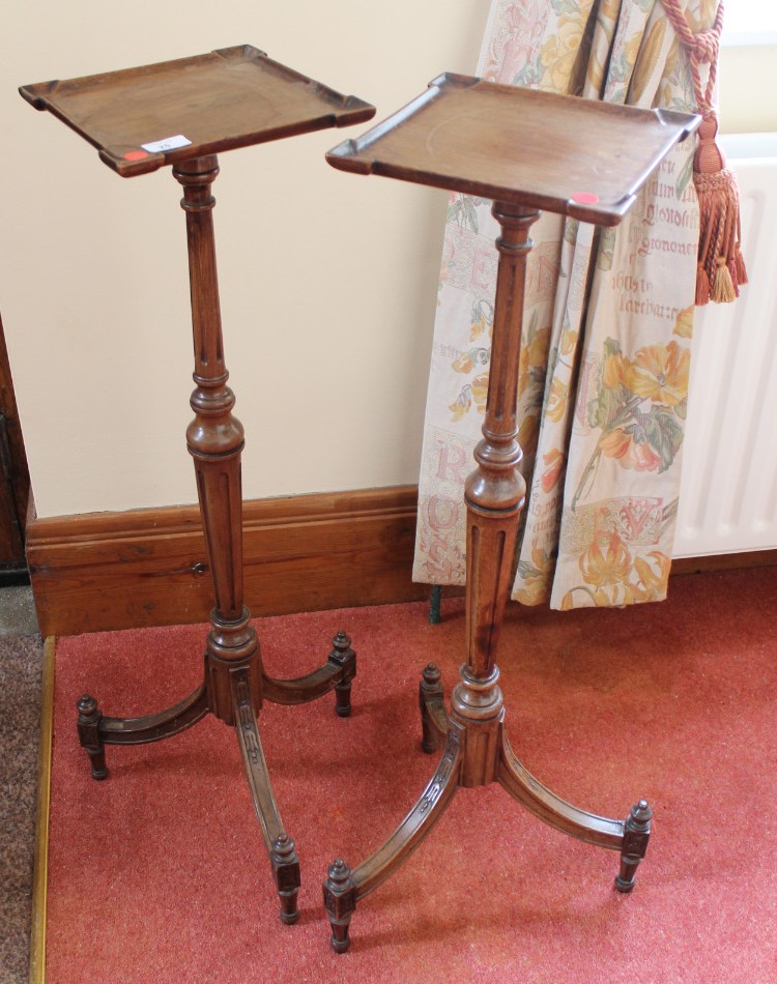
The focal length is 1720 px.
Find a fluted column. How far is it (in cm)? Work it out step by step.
Pixel: (214, 450)
Endpoints: (194, 160), (231, 723)
Apparent span = √((231 − 194)² + (723 − 160)²) = 564 px
Physical span ≈ 59.5 cm
Distance from the camera = focal length × physical span ÷ apparent span = 1720 × 59.5 ÷ 564 = 181.5 cm
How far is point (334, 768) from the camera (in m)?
2.038
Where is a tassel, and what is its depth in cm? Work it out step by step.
Pixel: (716, 221)
Endpoints: (710, 113), (722, 301)
Apparent span = √((722 − 710)² + (301 − 113)²) = 188 px
Physical span ≈ 20.9 cm
Distance from the camera = focal length × physical span ÷ apparent span = 1720 × 20.9 ÷ 188 = 191.2 cm
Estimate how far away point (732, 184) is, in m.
1.890
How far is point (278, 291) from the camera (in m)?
2.055
